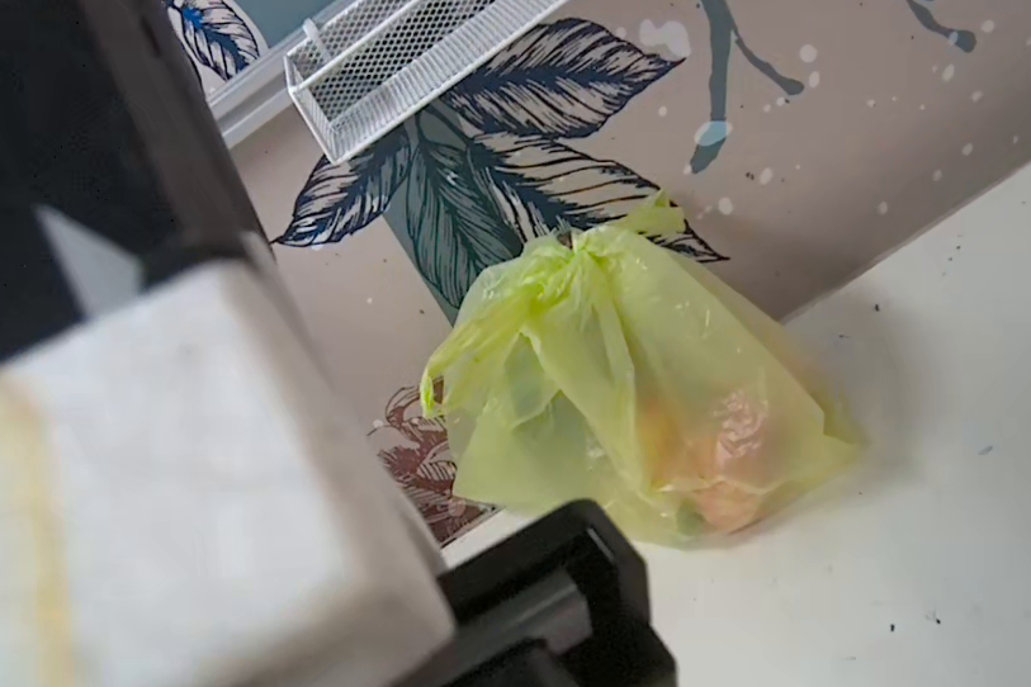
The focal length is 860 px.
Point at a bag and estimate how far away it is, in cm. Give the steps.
Pixel: (616, 385)
Edges: (527, 246), (703, 536)
Span in pixels = √((703 − 527)² + (536 − 246)²) = 339 px
Actual span ≈ 21.6 cm
Distance from the camera = focal length × actual span / span in pixels = 860 × 21.6 / 339 = 54.8 cm
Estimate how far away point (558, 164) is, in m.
0.67
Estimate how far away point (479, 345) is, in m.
0.51
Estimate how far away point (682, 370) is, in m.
0.54
